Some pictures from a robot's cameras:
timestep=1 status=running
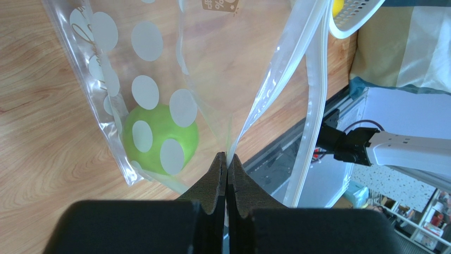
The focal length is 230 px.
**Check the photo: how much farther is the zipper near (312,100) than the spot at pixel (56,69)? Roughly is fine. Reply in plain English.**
Roughly 0.3 m farther from the camera.

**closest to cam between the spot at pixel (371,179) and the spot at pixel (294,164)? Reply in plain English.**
The spot at pixel (294,164) is in front.

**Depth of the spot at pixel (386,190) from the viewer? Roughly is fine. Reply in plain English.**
The camera is 2.5 m from the spot at pixel (386,190).

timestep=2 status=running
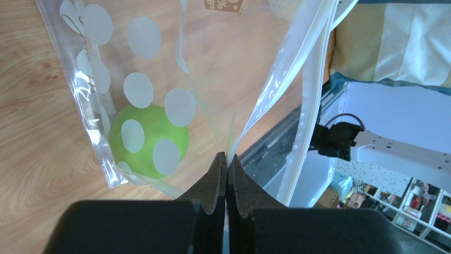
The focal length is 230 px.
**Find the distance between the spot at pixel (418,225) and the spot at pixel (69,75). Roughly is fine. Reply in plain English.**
About 4.8 m apart.

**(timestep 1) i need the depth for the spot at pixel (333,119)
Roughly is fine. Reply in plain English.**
Estimated at 0.6 m.

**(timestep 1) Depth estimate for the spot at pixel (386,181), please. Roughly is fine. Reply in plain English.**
2.4 m or so.

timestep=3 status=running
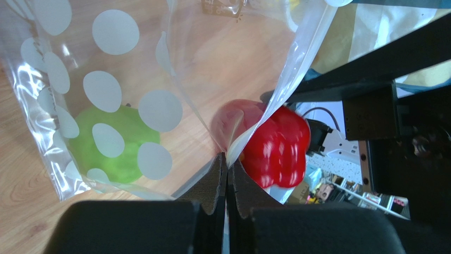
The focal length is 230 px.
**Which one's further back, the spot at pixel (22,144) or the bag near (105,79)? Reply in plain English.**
My answer is the bag near (105,79).

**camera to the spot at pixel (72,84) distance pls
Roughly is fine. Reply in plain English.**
Depth: 0.2 m.

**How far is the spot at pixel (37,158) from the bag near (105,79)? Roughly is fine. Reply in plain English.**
Around 0.1 m, point to point.

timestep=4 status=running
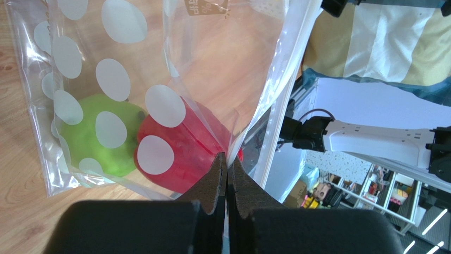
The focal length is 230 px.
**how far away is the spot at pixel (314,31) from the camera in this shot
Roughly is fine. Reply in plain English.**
About 0.6 m from the camera.

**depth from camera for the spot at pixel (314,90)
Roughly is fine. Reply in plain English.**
0.8 m.

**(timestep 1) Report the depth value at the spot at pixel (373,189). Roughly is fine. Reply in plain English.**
2.6 m.

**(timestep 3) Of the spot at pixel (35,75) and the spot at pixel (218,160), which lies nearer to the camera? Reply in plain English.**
The spot at pixel (218,160) is in front.

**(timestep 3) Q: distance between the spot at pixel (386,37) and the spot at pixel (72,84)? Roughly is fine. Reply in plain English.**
Roughly 0.6 m.

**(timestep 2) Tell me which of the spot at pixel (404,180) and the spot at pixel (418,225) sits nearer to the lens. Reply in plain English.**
The spot at pixel (404,180) is nearer.

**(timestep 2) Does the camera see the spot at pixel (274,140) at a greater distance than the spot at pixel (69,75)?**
yes

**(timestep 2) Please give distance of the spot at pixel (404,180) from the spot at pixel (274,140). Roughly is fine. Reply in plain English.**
Best guess: 2.5 m.

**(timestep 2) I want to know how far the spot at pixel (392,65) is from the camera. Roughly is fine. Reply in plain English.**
0.5 m from the camera.

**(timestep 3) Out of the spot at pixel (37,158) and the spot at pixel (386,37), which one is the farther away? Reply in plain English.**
The spot at pixel (386,37).

